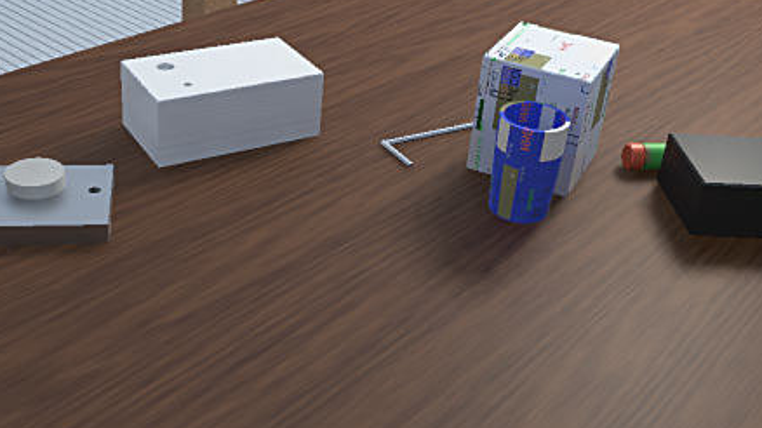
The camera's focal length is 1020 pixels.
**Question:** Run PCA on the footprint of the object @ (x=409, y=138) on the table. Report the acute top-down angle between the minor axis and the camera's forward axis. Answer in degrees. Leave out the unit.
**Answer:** 32

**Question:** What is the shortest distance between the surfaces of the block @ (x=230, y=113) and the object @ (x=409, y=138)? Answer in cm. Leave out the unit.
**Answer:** 3.9

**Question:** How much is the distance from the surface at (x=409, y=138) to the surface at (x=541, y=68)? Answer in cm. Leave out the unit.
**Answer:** 10.4

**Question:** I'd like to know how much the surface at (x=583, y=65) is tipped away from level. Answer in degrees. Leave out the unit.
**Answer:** 0

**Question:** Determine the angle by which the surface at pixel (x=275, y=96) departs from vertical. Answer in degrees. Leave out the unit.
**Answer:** 0

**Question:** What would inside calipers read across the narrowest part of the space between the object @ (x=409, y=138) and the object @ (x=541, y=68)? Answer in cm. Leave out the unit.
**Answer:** 0.6

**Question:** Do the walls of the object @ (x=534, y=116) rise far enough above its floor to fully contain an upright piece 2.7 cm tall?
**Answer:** Yes

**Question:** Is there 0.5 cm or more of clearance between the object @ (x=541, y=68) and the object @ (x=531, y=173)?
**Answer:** Yes

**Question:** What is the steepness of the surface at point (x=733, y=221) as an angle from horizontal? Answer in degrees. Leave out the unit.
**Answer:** 90

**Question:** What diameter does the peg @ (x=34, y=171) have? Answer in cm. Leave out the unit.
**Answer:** 3.0

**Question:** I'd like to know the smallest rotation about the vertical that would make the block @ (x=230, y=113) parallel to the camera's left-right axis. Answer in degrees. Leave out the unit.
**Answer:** 32

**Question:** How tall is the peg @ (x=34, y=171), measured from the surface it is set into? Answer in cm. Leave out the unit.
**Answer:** 0.8

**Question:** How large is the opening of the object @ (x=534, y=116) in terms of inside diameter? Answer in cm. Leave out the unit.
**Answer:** 3.3

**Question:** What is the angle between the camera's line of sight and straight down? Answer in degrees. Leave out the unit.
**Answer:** 59

